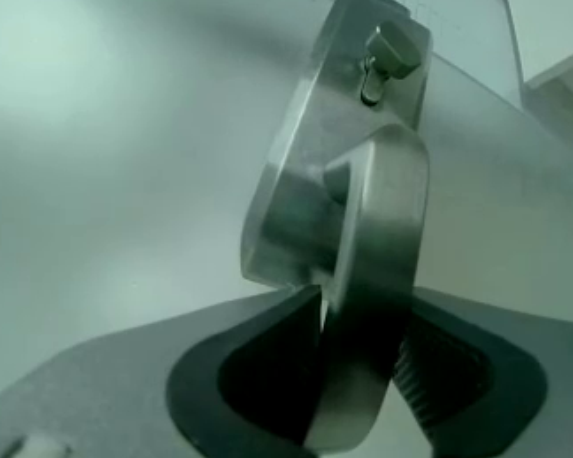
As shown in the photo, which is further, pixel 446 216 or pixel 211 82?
pixel 446 216

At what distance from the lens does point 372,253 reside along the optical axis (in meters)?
0.09

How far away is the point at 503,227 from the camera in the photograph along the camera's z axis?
0.832ft

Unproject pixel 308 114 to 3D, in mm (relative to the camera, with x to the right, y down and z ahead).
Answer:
(10, -56, 122)

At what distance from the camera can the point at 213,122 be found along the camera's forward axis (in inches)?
7.23

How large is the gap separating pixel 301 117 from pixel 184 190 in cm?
9.8

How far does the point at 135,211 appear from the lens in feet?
0.56

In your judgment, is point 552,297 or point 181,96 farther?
point 552,297

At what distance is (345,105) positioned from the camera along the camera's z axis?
120 millimetres

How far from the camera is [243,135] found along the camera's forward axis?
18.8 centimetres

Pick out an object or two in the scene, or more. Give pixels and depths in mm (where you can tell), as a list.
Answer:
- brushed-metal lever handle (375, 216)
- small thumb knob (393, 46): 101 mm
- steel lock plate (296, 165)

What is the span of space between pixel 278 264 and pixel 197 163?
9.5 centimetres

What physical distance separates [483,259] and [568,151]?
33.0 centimetres

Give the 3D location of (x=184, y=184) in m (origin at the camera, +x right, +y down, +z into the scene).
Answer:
(-0.069, -0.027, 0.178)

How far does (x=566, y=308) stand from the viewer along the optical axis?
27.7 cm

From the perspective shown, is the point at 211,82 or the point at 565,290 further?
the point at 565,290

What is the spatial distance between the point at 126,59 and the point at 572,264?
613mm

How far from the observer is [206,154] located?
18.2 cm
